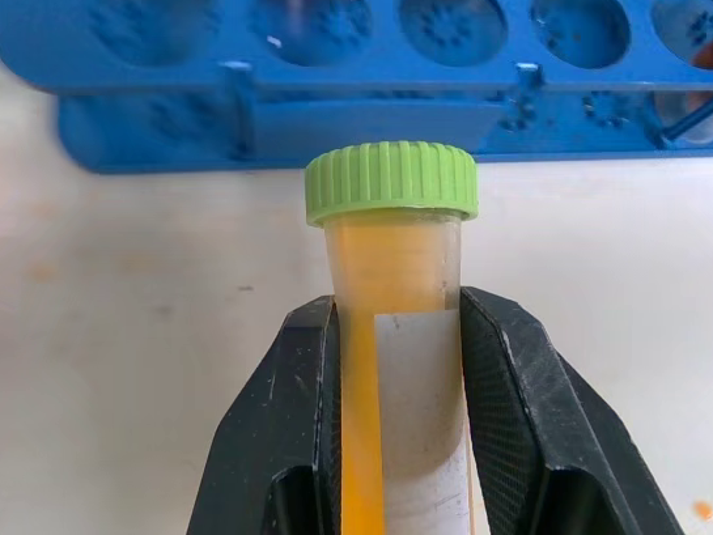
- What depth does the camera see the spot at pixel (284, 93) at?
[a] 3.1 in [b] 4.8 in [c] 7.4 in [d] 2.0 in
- [b]
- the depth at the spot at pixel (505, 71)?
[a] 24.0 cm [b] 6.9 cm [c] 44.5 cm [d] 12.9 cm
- [d]
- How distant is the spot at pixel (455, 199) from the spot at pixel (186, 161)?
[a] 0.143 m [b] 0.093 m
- [b]
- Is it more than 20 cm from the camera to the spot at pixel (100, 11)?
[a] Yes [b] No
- [b]
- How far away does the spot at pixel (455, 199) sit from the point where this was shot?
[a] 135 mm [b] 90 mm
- [b]
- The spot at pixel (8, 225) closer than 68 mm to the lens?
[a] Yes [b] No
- [b]
